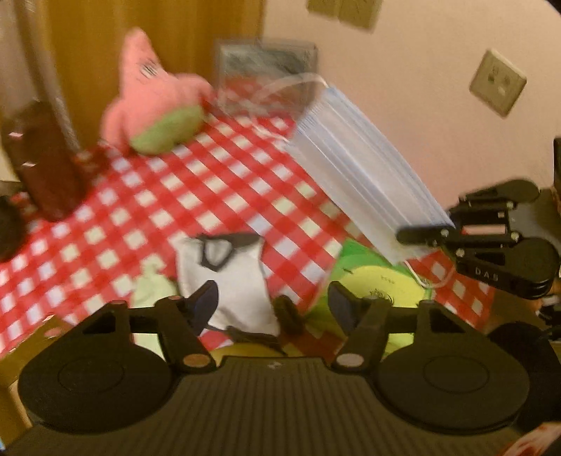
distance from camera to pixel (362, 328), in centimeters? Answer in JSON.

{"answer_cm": 7.4}

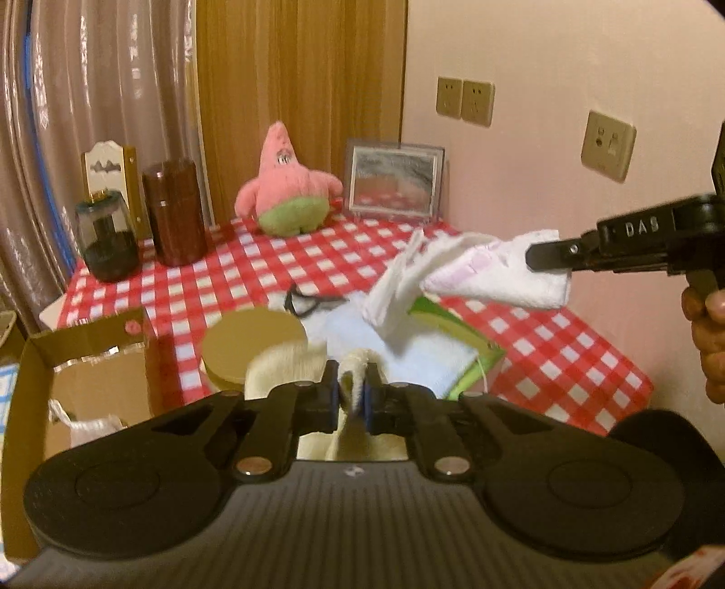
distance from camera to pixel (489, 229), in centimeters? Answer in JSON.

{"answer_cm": 66.9}

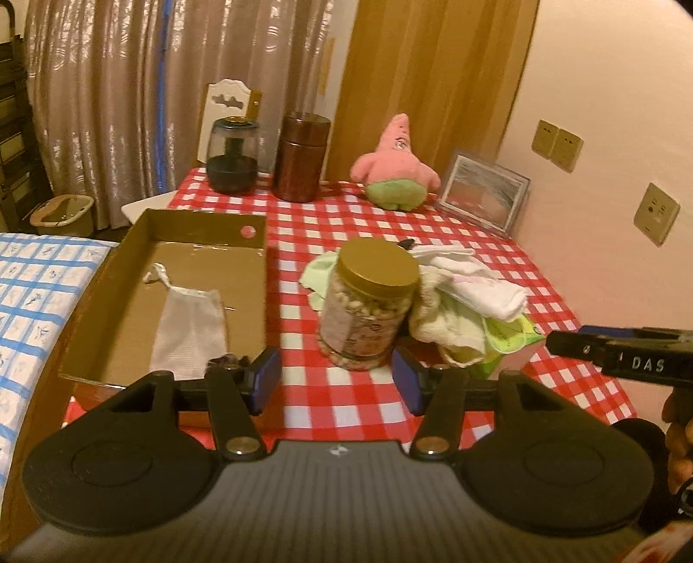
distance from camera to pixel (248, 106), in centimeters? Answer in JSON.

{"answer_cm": 107.3}

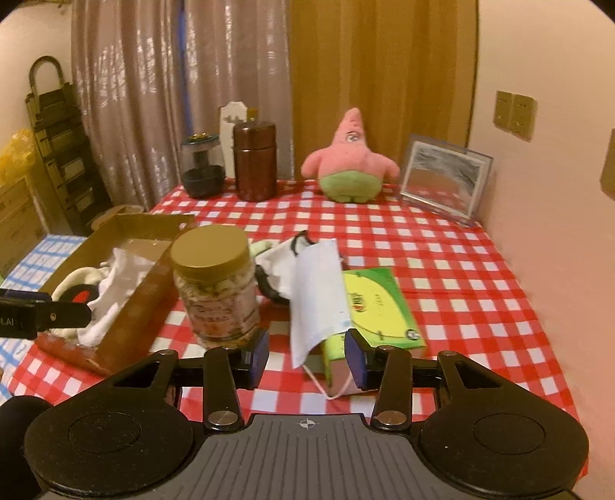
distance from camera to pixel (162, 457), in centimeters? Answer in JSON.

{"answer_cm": 4.4}

